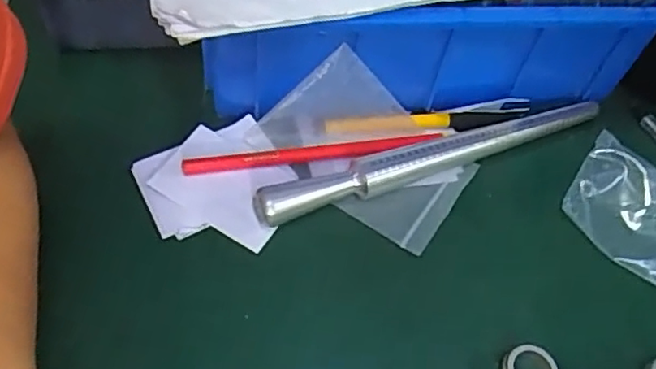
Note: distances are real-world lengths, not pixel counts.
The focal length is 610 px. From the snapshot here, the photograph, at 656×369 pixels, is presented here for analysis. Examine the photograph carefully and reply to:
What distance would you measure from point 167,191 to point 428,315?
0.516ft

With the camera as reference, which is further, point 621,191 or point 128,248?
point 621,191

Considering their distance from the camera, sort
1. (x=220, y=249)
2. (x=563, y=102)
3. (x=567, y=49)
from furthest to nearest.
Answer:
(x=563, y=102) → (x=567, y=49) → (x=220, y=249)

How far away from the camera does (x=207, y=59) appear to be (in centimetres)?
37.9

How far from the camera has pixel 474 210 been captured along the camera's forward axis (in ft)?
1.184

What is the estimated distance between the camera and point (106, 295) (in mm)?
301

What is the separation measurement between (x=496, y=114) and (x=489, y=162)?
0.031m

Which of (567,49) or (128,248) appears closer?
(128,248)

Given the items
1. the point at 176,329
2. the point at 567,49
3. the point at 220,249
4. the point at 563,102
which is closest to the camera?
the point at 176,329

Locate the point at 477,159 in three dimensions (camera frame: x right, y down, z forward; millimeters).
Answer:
(92, -15, 375)

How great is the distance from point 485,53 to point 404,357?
7.12 inches

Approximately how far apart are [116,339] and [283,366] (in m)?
0.080

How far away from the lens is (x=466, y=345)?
0.308 m

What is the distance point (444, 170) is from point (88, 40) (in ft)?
0.791

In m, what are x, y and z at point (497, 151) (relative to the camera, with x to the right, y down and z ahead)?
(0.105, -0.020, 0.379)

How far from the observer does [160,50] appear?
0.401 metres

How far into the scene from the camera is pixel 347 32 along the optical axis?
32.5 cm

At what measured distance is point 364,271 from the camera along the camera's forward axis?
0.328 meters

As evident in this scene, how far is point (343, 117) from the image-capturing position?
0.374 metres

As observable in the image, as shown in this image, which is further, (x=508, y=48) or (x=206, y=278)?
(x=508, y=48)

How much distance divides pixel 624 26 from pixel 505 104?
7.8 centimetres

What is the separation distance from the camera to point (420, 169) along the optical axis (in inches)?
14.09

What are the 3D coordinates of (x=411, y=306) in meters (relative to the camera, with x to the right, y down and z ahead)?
(0.043, 0.064, 0.319)
